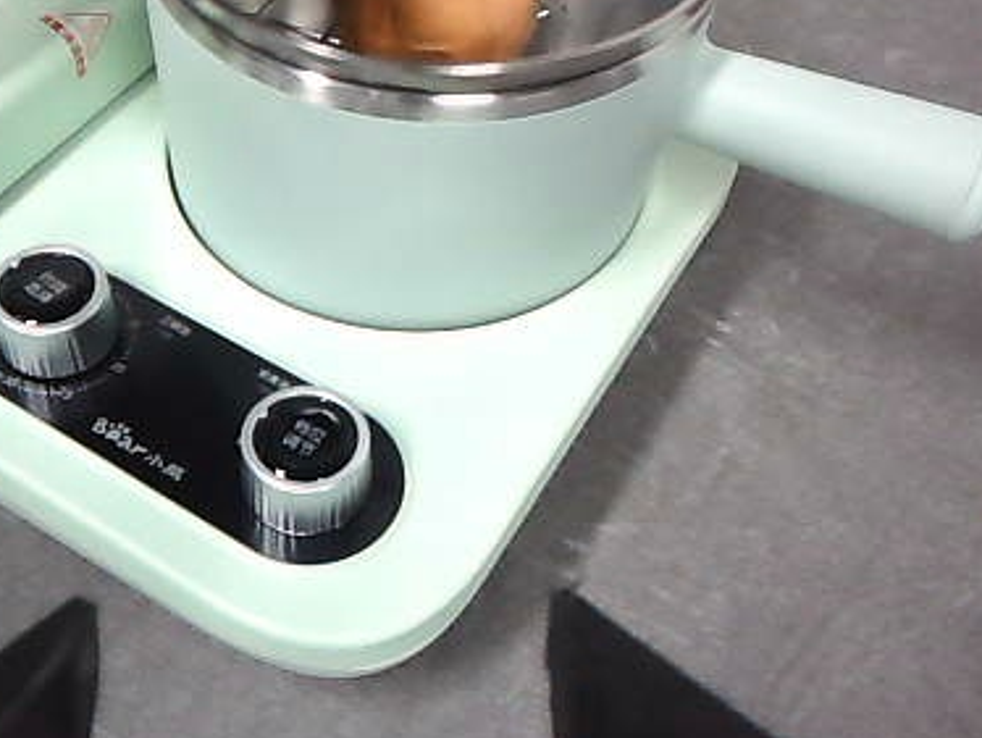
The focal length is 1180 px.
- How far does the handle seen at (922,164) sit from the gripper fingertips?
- Around 24.4 centimetres.
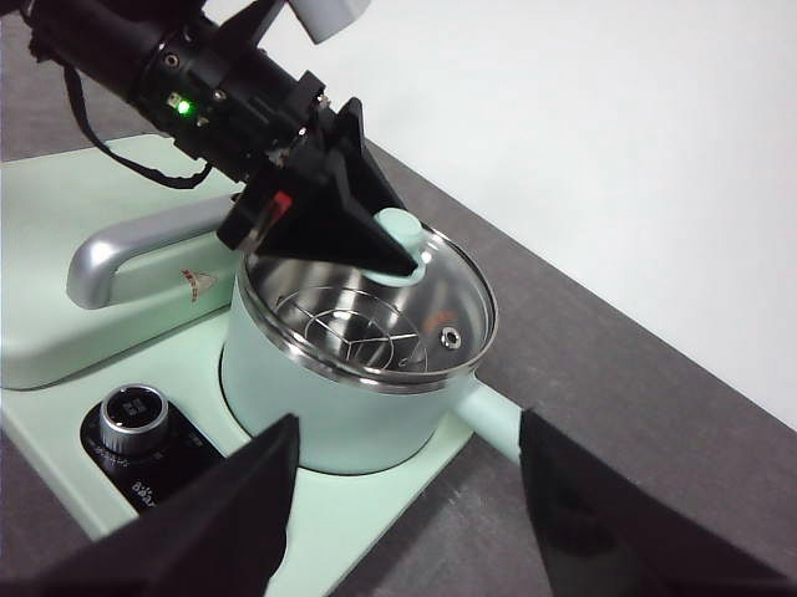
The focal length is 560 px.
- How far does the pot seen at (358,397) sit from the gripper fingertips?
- Around 16.9 centimetres.
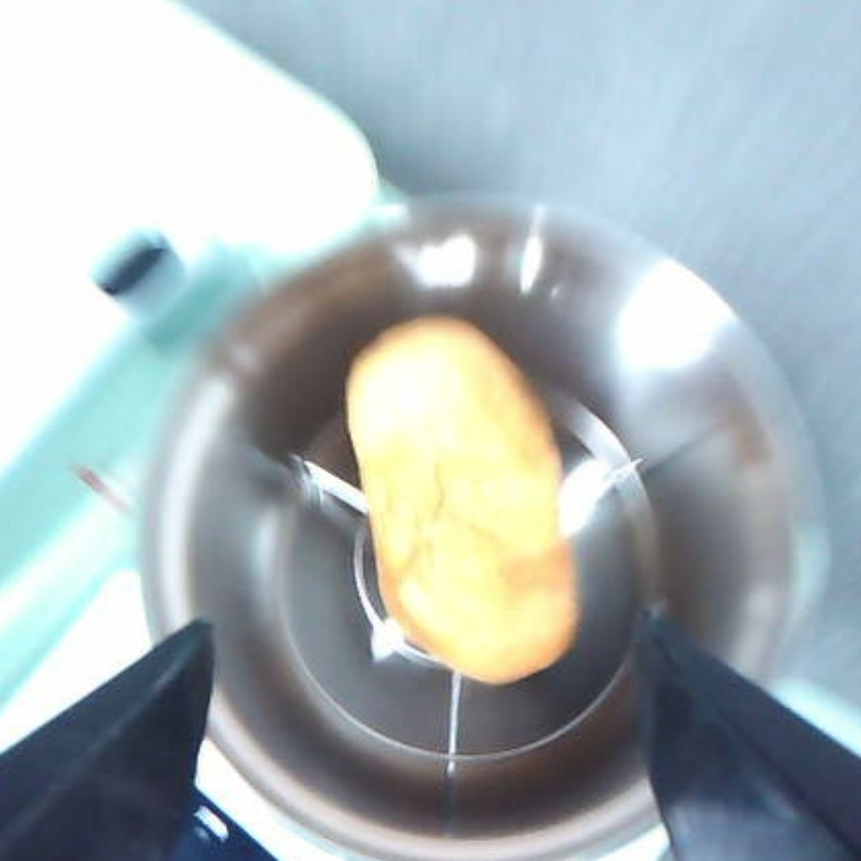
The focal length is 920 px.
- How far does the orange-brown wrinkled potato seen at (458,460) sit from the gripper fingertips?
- Around 9.8 centimetres.
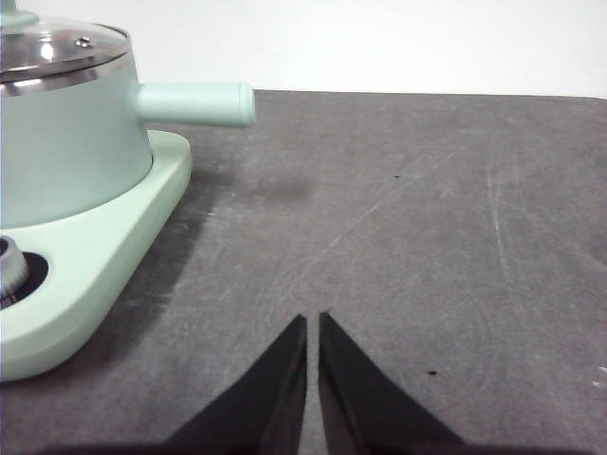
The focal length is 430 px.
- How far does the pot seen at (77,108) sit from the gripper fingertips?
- Around 22.0 centimetres.
